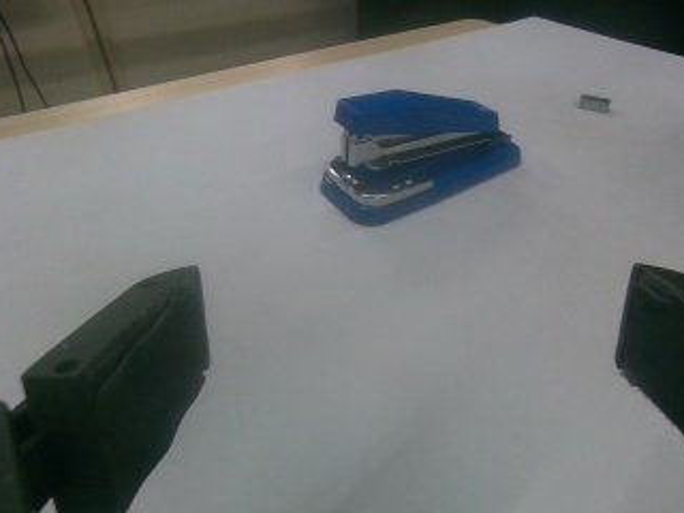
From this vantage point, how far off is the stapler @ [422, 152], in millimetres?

about 273 mm

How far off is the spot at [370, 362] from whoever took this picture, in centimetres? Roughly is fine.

about 19 cm

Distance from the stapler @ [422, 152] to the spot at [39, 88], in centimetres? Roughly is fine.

about 132 cm

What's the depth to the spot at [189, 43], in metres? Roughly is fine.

about 1.42 m

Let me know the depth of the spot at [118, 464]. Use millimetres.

about 64 mm

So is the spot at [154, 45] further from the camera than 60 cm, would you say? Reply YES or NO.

YES

